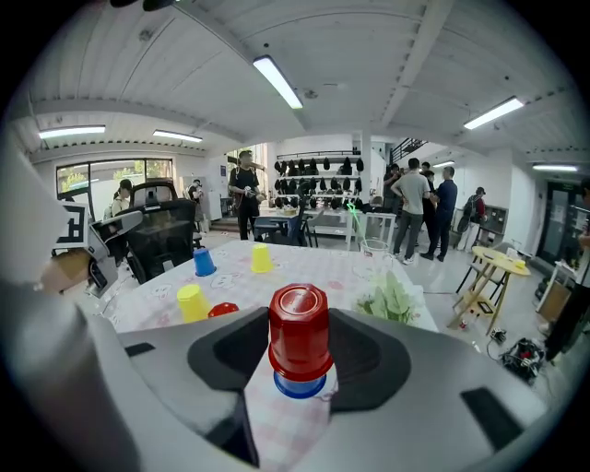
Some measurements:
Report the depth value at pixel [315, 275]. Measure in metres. It's roughly 0.410 m from the lens.
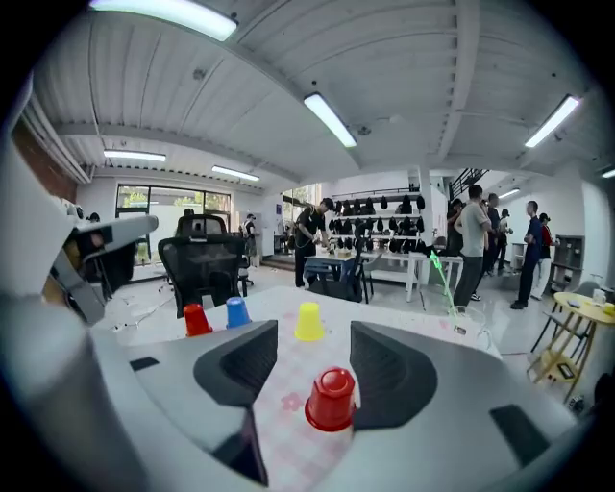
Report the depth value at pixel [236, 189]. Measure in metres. It's roughly 4.448 m from the lens.
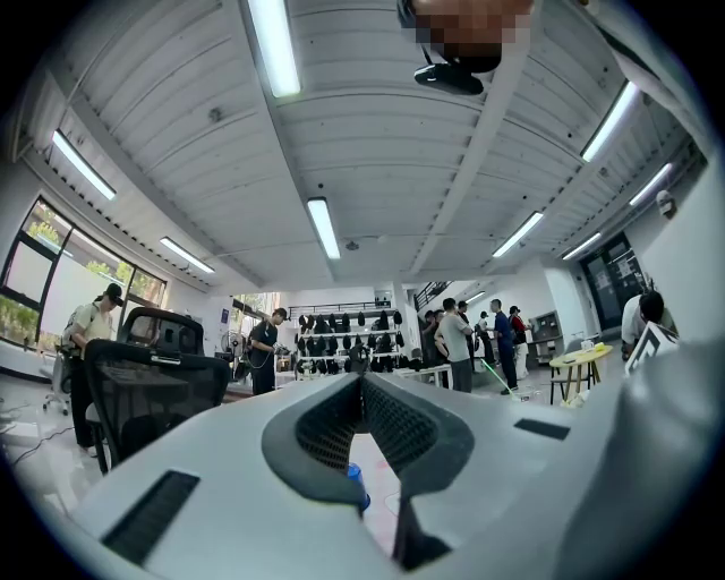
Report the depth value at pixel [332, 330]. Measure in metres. It's roughly 3.210 m from the lens.
